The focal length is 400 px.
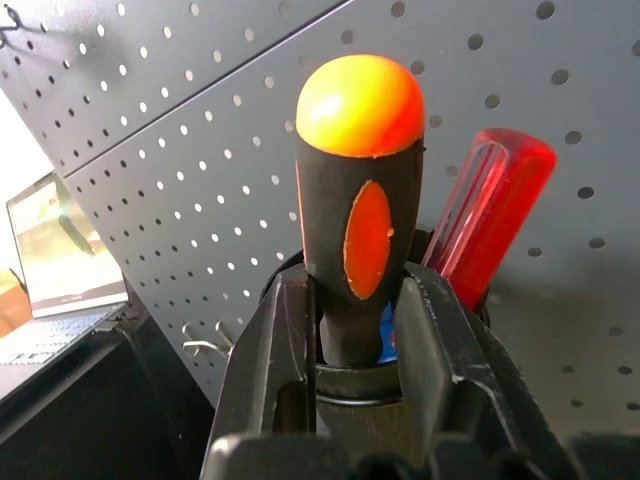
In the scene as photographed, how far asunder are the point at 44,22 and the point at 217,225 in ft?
0.59

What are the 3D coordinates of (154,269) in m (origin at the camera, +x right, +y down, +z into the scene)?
(-0.148, 0.025, 0.352)

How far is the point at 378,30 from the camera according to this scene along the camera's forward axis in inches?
6.87

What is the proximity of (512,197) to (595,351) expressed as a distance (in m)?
0.14

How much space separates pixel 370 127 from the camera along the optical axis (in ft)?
0.22

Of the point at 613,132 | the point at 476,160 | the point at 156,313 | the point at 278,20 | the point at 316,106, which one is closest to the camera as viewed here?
the point at 316,106

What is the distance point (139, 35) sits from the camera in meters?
0.24

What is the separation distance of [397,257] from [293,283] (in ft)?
0.08

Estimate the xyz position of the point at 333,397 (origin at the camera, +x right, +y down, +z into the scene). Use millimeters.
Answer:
(4, 48, 121)

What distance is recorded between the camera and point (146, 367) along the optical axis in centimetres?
46.8

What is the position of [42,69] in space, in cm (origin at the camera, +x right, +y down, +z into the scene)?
(-20.9, -13.0, 29.2)

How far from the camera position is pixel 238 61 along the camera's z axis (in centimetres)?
21.5

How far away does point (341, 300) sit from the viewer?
3.67 inches

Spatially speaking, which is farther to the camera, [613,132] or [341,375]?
[613,132]

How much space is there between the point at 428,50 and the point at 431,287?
128 millimetres

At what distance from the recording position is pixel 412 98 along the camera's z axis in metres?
0.07

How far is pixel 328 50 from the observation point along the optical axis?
0.19 m

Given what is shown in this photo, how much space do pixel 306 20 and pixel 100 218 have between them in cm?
27.0

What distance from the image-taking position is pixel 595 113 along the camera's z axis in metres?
0.15

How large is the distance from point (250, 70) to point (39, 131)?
0.759 ft

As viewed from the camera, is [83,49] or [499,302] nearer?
[499,302]

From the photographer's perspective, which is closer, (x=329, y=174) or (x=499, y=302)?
(x=329, y=174)

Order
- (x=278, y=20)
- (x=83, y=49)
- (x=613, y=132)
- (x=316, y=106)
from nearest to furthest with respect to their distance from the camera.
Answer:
1. (x=316, y=106)
2. (x=613, y=132)
3. (x=278, y=20)
4. (x=83, y=49)
